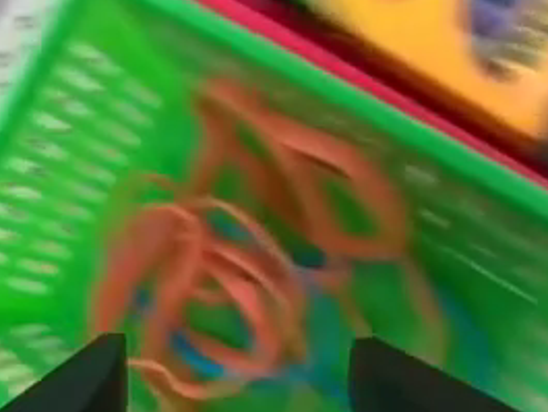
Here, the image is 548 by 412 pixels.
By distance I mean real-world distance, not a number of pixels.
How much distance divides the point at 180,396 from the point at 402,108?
0.105m

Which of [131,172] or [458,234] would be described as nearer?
[458,234]

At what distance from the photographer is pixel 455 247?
0.182 meters

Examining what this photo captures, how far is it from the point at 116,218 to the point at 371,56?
0.311 feet

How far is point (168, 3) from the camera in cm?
16.3

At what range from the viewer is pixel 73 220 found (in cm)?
20.5

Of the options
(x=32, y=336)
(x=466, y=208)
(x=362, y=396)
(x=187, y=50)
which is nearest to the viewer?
(x=362, y=396)

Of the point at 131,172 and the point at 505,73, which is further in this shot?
the point at 131,172

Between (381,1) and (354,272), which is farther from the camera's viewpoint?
(354,272)

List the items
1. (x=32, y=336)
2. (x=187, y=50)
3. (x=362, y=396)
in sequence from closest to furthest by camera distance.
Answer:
(x=362, y=396), (x=187, y=50), (x=32, y=336)

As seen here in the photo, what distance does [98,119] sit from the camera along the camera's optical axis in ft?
0.639

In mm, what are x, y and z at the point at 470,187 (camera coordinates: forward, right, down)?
(146, 40, -3)

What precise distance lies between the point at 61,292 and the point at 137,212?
0.039 metres

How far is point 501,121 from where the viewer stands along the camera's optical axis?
0.160 meters

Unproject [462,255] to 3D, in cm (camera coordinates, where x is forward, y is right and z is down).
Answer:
(18.5, 4.9, 1.3)

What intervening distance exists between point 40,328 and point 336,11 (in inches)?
5.18

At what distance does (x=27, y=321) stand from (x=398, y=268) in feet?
0.381

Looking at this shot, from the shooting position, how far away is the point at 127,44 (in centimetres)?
18.9

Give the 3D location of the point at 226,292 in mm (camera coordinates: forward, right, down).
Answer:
(193, -14, 25)

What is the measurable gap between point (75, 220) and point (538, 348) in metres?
0.136

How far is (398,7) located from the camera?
0.167 m

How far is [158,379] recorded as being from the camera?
0.197 metres

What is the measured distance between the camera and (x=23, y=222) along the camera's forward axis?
0.190 meters
